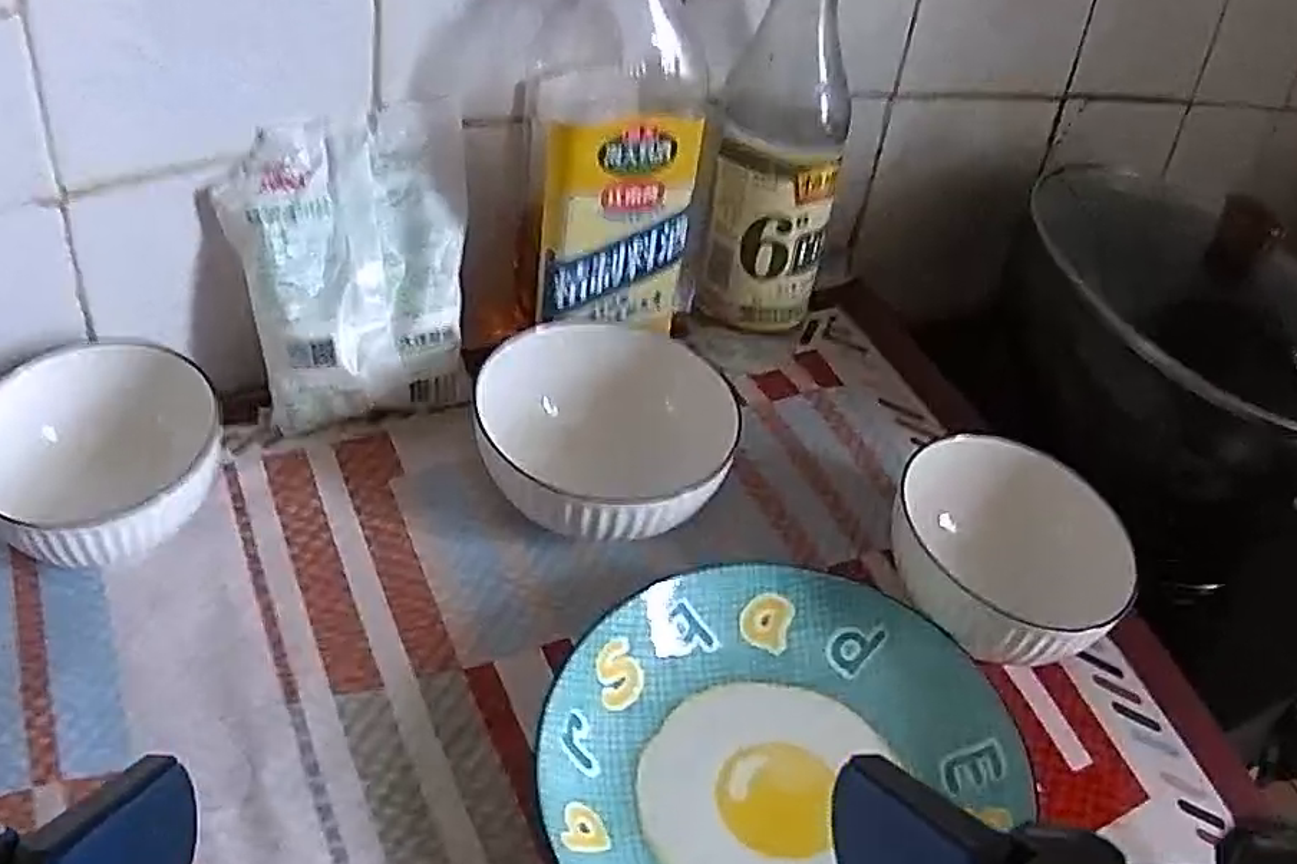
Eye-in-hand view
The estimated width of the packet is 103 mm.
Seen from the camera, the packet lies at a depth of 477 mm.
